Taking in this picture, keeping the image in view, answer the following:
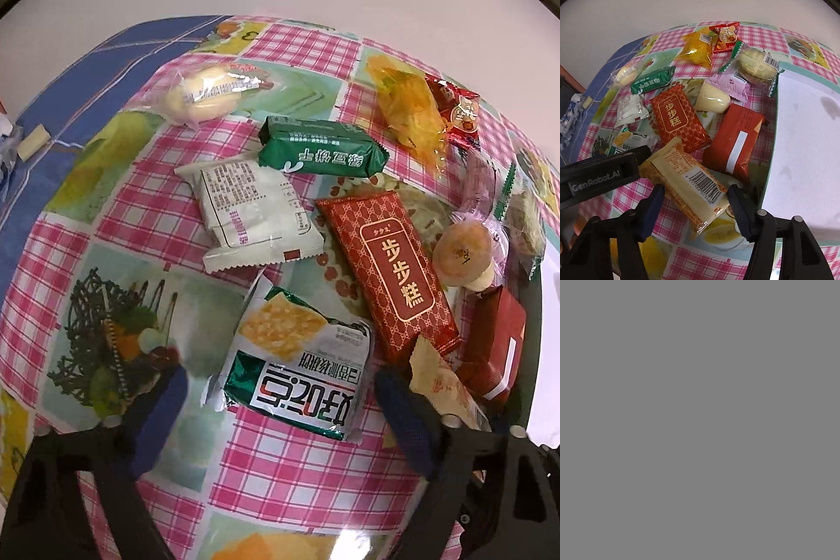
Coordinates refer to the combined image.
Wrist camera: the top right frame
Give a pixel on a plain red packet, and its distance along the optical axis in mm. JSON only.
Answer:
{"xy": [733, 142], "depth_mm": 129}

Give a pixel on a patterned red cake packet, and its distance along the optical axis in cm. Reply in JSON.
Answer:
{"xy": [678, 119], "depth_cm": 17.2}

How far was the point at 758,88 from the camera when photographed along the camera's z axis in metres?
0.18

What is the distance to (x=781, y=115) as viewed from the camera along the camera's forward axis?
0.15 m

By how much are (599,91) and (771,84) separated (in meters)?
0.45

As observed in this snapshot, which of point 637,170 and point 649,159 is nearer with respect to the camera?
point 637,170

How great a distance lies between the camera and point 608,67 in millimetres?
385

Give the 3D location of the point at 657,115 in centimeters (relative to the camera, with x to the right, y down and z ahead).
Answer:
(-6.1, -3.6, 18.3)

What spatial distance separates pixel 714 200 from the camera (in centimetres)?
10.5

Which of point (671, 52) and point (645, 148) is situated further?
point (671, 52)

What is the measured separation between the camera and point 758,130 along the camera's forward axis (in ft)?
0.42

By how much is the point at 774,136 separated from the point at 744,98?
0.07 metres

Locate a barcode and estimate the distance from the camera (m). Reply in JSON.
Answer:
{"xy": [705, 185], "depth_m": 0.114}

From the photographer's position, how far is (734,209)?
8.9 centimetres

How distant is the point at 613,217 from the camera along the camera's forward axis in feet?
0.49

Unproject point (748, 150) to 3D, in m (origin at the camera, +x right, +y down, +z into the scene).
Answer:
(0.047, 0.009, 0.123)

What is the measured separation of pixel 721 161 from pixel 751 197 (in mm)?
54

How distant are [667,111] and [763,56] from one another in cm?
15.5

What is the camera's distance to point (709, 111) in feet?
0.54
